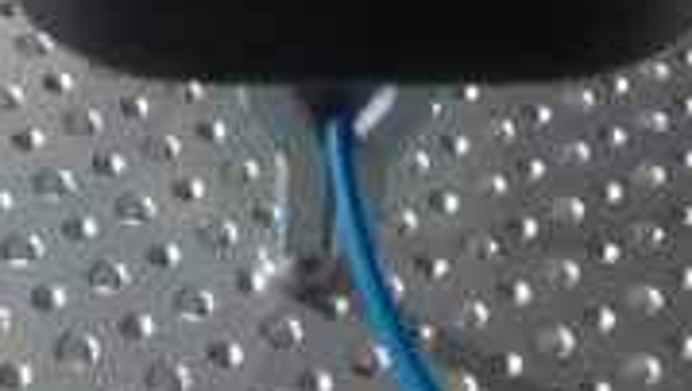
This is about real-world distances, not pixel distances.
(1) What's the as-the-crow-flies distance from pixel (x=686, y=292) to pixel (x=674, y=71)? Don't use digits.
Solution: Seventy-six millimetres.
(2) How far does pixel (x=674, y=71) lie from the point of view of this shot? Don't use digits.
Solution: Three hundred thirty-nine millimetres.
(3) How far are pixel (x=523, y=381) and pixel (x=500, y=346) from each other? Don't use digits.
Solution: Nine millimetres.
(4) How far off is pixel (x=137, y=203) from pixel (x=152, y=377)? Don't use digits.
Solution: Forty-six millimetres.
